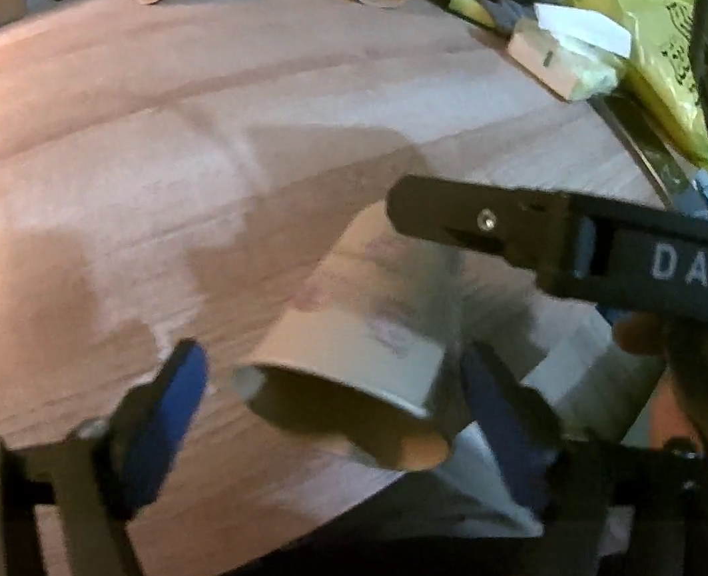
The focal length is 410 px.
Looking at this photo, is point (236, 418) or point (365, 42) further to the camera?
point (365, 42)

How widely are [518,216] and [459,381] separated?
0.166 feet

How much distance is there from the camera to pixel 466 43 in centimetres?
35.1

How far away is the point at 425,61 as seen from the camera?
311mm

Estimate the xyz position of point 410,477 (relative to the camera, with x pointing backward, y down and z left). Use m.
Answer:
(-0.303, 0.153, -0.047)

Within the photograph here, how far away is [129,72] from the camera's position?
0.228m

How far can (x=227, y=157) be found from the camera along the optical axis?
211 millimetres

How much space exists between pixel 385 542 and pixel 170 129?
0.320 metres

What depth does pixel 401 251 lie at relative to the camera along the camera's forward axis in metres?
0.137

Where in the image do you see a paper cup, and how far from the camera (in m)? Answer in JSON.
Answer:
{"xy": [367, 331], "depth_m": 0.108}

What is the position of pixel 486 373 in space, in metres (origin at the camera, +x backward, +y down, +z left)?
(-0.102, 0.023, -0.035)

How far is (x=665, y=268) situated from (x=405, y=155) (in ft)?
0.650

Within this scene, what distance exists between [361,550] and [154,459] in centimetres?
24.3

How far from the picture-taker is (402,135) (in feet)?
0.831

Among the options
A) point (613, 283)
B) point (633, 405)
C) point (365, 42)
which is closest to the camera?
point (613, 283)

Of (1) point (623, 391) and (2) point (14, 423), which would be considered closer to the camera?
(2) point (14, 423)

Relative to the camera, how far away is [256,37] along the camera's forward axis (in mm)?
278

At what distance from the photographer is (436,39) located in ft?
1.116
